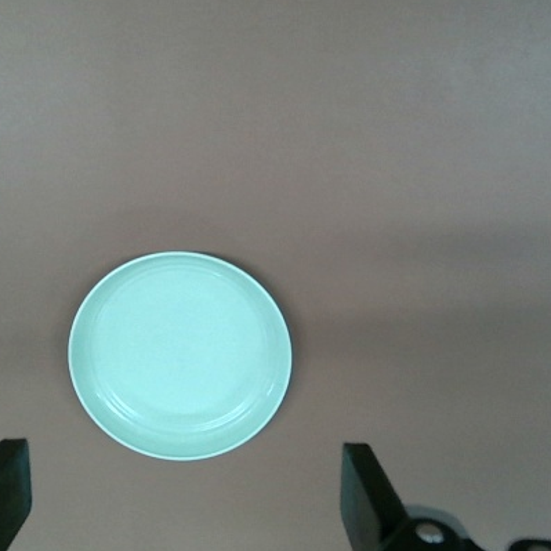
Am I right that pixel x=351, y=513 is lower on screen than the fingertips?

Yes.

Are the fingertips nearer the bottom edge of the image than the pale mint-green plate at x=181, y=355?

Yes.

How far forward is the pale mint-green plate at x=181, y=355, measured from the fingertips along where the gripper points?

Roughly 32.5 centimetres.

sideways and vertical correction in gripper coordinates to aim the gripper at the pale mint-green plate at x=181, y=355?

The alignment correction needed for the pale mint-green plate at x=181, y=355 in the gripper frame is 2.7 centimetres to the left and 6.6 centimetres down.

